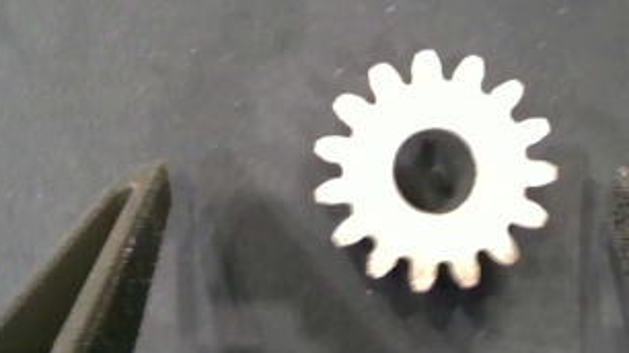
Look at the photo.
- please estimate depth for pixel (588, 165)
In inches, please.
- 5.6 in from the camera.
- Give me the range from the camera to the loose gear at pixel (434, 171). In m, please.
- Approximately 0.139 m.
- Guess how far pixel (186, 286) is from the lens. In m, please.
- About 0.145 m.
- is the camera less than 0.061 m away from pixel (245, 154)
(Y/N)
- N
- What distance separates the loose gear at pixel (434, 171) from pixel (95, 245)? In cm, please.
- Looks like 7.0 cm.
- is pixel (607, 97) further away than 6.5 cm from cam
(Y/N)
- Y
